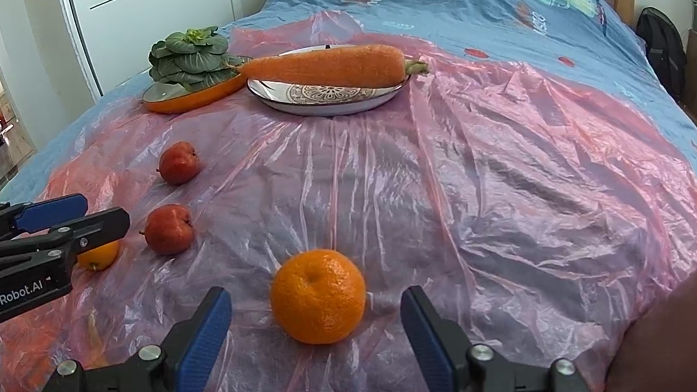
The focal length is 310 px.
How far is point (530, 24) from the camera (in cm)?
61.8
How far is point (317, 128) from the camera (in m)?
0.26
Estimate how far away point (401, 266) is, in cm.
15.5
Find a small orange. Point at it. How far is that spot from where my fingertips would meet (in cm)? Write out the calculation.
Where the fingertips would meet: at (317, 295), depth: about 12.9 cm
Small orange: at (318, 295), depth: about 12.8 cm
Ahead = object depth - fingertip depth = 12.8 - 12.9 = -0.1 cm
Right of the fingertips: about 0.0 cm
Down from the fingertips: about -0.1 cm
Total distance = sqrt(ahead^2 + right^2 + down^2) = sqrt((-0.1)^2 + 0.0^2 + (-0.1)^2) = 0.1 cm
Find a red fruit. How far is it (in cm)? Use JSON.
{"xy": [181, 164], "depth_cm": 22.8}
